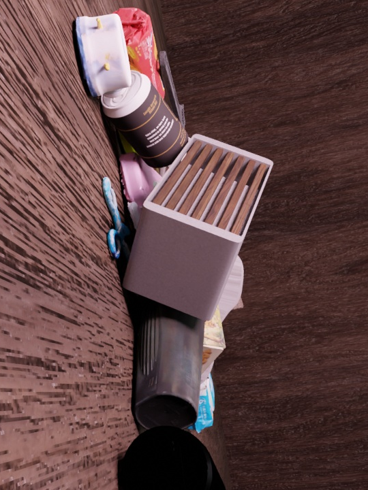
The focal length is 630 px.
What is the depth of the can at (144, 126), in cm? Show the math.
Edges: (109, 92), (169, 164)
Real size parallel to the image plane ~ 12.5 cm
Apparent size = sqrt((169 - 109)**2 + (164 - 92)**2) = 94 px
Depth = focal length * real size / apparent size = 630 * 12.5 / 94 = 83.8 cm
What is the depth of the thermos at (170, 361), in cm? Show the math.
Edges: (147, 298), (150, 429)
Real size parallel to the image plane ~ 15.9 cm
Apparent size = sqrt((150 - 147)**2 + (429 - 298)**2) = 131 px
Depth = focal length * real size / apparent size = 630 * 15.9 / 131 = 76.5 cm
